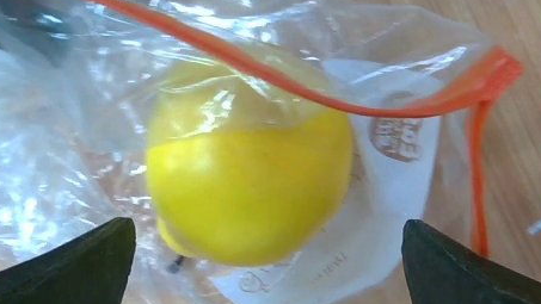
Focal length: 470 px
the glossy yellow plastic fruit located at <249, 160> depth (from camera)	14 cm.
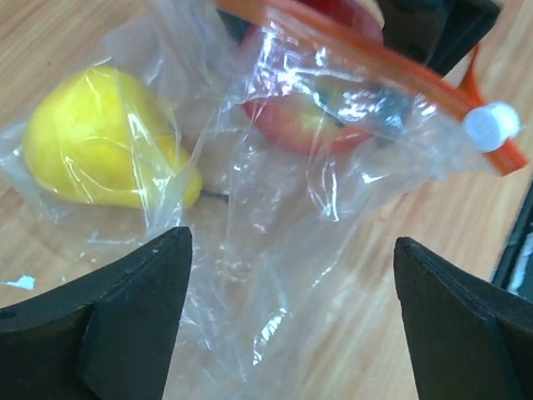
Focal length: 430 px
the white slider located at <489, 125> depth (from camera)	14 cm.
